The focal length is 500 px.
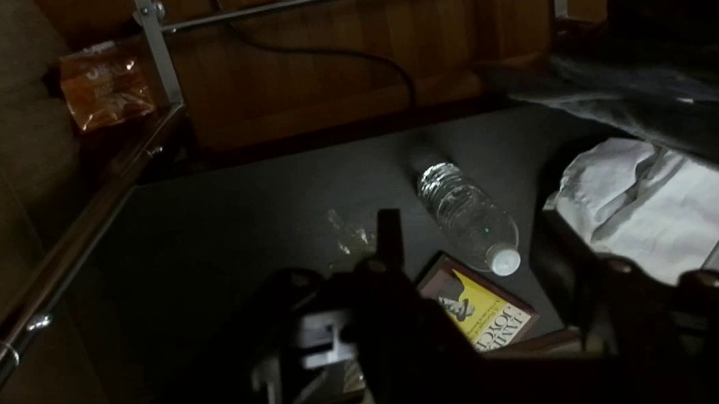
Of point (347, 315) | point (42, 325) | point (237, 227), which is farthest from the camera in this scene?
point (237, 227)

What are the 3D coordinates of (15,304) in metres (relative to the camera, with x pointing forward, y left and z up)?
(0.314, 0.209, -0.062)

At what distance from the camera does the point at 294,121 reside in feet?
3.280

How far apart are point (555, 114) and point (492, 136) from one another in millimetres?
81

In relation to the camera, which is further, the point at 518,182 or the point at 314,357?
the point at 518,182

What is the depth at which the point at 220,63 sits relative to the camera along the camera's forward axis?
93.6 centimetres

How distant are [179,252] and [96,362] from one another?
287 millimetres

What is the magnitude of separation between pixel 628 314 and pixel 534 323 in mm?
643

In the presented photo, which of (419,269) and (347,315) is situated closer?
(347,315)

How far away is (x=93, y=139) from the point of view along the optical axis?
88.4 centimetres

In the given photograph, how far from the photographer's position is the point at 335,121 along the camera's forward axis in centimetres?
101.0

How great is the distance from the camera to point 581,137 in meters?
0.617

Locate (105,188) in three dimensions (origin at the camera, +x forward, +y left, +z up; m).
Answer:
(0.489, 0.244, 0.014)

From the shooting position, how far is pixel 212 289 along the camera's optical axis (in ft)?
2.065

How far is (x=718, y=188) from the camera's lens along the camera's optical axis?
2.003 ft

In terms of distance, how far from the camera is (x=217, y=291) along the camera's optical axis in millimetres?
631

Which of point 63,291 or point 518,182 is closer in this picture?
point 63,291

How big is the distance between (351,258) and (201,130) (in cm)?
49.6

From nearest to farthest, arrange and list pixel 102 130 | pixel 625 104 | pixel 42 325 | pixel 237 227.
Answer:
pixel 42 325
pixel 625 104
pixel 237 227
pixel 102 130

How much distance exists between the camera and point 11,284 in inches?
24.18

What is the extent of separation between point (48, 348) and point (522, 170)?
64.8 cm

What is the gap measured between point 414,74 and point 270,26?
292 mm

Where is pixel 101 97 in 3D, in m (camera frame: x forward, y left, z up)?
(0.869, 0.442, 0.180)
